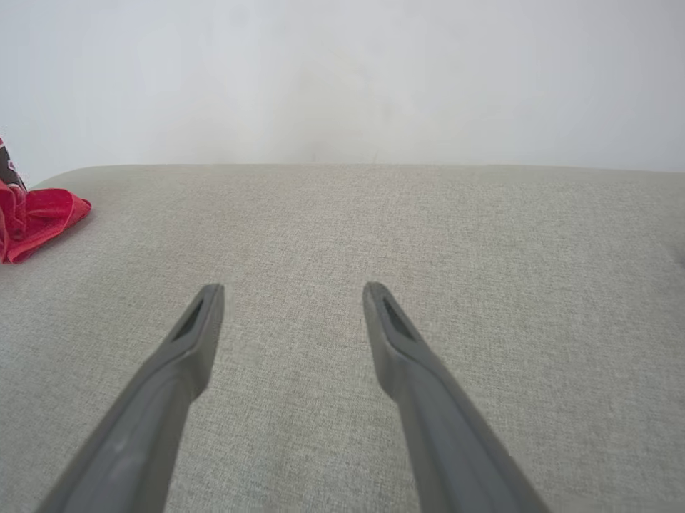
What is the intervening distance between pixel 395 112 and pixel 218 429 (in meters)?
0.47

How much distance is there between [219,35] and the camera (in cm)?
48.5

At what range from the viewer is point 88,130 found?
63.8 cm

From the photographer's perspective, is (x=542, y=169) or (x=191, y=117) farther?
(x=191, y=117)

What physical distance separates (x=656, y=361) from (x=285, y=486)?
0.607 ft

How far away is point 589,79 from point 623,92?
44 millimetres

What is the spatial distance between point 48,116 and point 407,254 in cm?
80.3

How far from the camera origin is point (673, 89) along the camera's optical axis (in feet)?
1.42

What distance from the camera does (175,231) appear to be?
292mm

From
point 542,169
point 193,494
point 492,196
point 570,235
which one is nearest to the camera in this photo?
point 193,494

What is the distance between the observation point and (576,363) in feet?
0.59

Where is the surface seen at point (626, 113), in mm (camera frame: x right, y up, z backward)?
(351, 178, -460)

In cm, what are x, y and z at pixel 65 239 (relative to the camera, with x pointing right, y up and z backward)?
(-26.2, 1.7, -30.1)

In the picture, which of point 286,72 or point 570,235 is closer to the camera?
point 570,235

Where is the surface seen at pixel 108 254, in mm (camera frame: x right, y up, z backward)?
(-197, 2, -274)

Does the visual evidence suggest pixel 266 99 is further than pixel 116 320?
Yes

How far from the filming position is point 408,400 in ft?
0.25

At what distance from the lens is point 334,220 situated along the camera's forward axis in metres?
0.29

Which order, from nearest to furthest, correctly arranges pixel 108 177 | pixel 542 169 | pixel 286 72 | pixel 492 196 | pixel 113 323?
pixel 113 323, pixel 492 196, pixel 542 169, pixel 108 177, pixel 286 72

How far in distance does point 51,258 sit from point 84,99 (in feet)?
1.61

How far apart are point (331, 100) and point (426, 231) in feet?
1.10

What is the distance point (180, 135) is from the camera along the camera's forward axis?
60.3 centimetres

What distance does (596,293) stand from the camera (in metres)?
0.21
